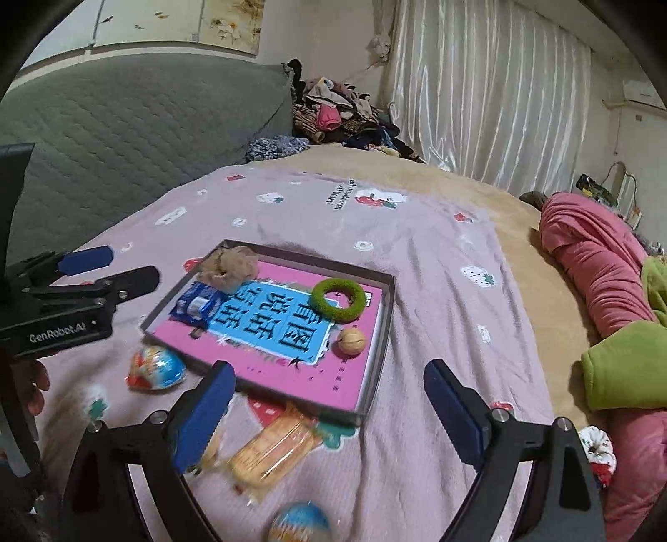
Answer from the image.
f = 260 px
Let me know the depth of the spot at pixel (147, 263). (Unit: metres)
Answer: 0.405 metres.
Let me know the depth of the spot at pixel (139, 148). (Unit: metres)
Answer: 0.562 metres.
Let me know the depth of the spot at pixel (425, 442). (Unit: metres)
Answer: 0.220 metres.
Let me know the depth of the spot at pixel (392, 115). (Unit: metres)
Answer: 1.917 metres.
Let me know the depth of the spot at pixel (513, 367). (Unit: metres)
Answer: 0.292 metres.
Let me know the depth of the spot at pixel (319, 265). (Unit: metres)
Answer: 0.416 metres.
